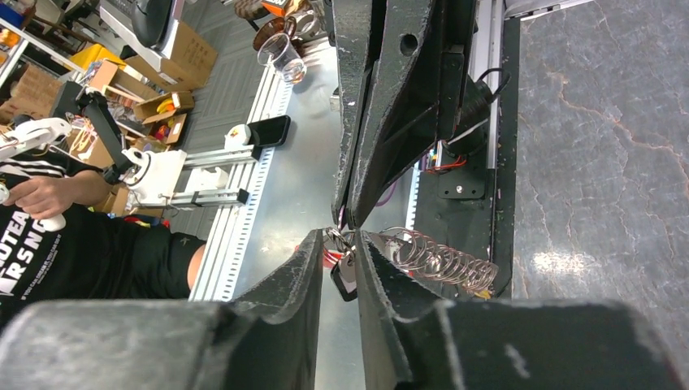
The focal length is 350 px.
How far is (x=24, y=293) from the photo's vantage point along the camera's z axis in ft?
2.53

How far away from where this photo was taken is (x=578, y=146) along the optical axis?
1.571ft

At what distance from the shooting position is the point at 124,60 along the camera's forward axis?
2719mm

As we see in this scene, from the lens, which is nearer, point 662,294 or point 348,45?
point 348,45

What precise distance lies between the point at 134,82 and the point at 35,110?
0.74 m

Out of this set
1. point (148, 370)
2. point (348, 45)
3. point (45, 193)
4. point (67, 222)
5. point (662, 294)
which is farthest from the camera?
point (67, 222)

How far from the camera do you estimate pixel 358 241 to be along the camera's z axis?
129 mm

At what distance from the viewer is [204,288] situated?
73.0 cm

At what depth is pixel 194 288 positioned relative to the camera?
29.28 inches

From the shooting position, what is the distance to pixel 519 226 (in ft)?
1.56

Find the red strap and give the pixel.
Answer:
(329, 258)

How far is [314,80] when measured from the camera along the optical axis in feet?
2.69

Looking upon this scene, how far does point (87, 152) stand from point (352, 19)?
3.07 m

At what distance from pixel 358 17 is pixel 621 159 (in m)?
0.46

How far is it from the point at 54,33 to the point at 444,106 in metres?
5.54

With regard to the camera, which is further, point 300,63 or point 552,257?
point 300,63

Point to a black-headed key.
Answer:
[345,279]

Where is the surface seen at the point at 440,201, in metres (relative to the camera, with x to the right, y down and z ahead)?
(0.152, 0.010, 0.544)

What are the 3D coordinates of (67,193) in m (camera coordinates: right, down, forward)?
(-0.624, -0.004, 0.783)

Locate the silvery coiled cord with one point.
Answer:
(443, 260)
